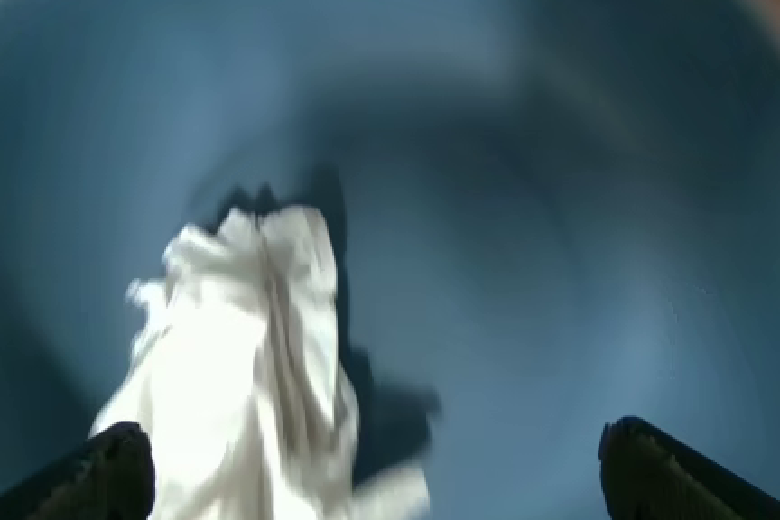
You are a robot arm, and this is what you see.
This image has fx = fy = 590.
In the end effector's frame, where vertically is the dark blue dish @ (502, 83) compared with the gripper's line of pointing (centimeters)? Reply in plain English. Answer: Nudge it 4 cm up.
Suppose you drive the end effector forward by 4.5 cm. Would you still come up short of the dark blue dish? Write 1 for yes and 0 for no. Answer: 1
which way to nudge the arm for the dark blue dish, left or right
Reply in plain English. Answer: For the dark blue dish, it's right.
